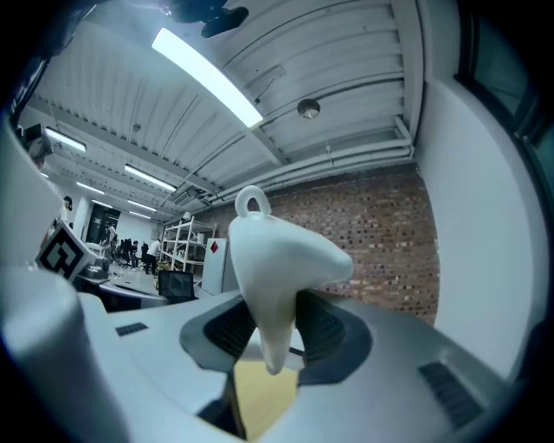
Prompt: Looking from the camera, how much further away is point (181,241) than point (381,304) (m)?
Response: 1.46 m.

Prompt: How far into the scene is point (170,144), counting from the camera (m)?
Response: 1.59 m.

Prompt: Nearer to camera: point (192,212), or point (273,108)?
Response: Point (273,108).

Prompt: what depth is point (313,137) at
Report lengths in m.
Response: 1.52 m.

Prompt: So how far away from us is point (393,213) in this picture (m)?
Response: 1.22 m.

